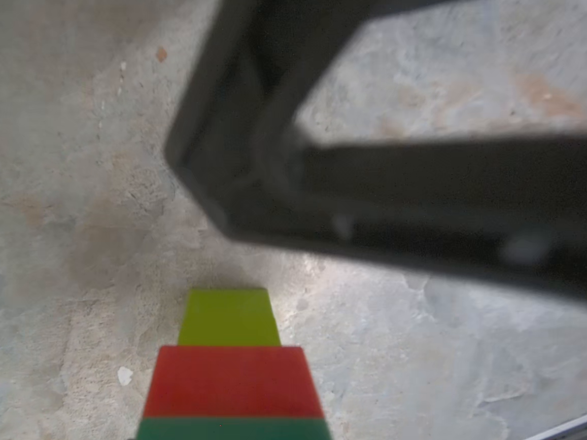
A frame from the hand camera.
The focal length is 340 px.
From where this photo was taken, how far away is the surface at (71, 148) (cm)? Digits only. Answer: 10.1
24cm: is the surface at (91, 206) farther than that from the camera? Answer: no
Depth reading at the surface at (85, 283) (cm)? Digits only. Answer: 11.4
How far off is the surface at (166, 129) from whoever took this picture (cm)? Digits only. Answer: 10.6
